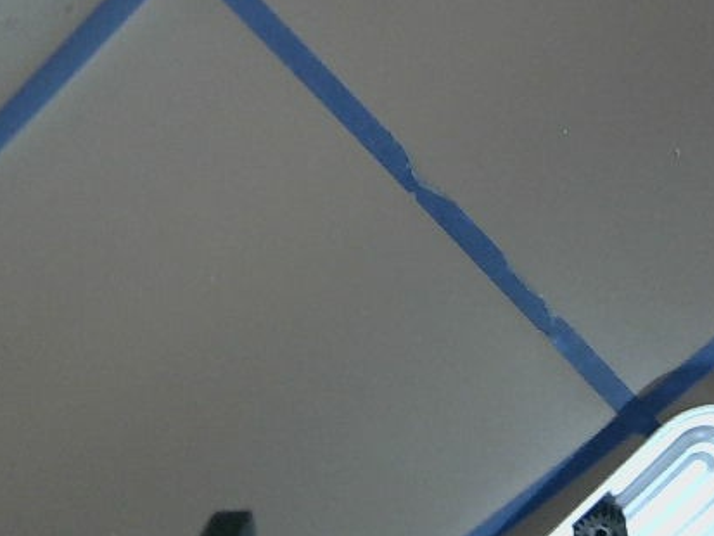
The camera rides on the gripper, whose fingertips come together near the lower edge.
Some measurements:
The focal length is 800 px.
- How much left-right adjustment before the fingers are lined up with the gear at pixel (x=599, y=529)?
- right 5.2 centimetres
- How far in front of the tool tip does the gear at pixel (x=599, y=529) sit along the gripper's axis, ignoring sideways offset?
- 15.1 centimetres
